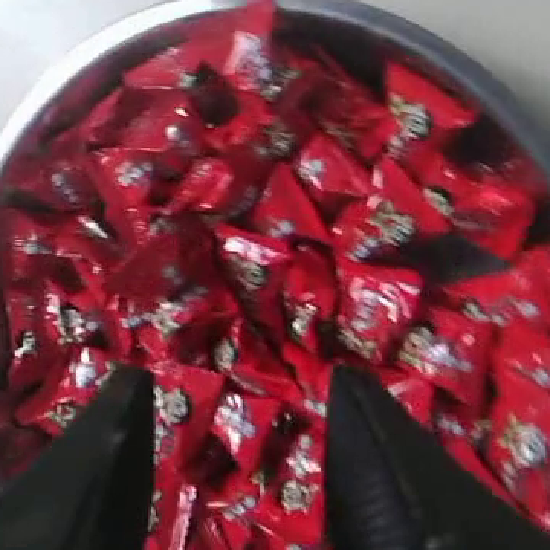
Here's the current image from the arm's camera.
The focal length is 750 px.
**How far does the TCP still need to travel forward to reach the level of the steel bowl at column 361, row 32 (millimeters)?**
135

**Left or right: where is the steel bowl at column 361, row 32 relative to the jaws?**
right

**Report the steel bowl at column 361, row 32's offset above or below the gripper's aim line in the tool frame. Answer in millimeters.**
45 up

